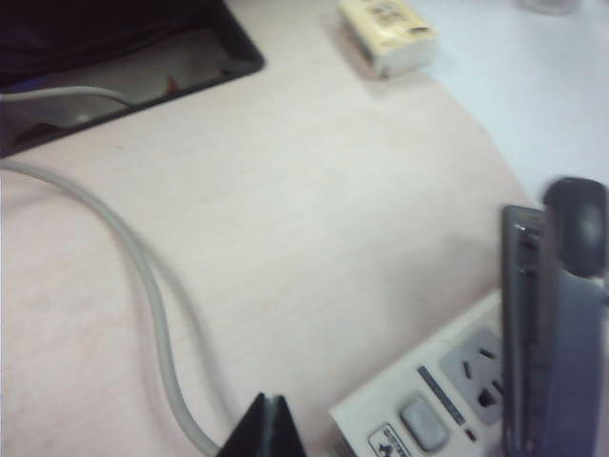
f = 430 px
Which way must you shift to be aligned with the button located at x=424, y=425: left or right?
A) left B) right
B) right

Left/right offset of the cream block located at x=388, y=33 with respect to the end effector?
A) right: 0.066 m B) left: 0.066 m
A) right: 0.066 m

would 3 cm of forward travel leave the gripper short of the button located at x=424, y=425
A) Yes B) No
A) Yes

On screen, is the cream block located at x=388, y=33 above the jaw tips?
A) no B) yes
B) yes

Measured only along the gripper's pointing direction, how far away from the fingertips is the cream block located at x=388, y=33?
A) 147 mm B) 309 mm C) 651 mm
B) 309 mm

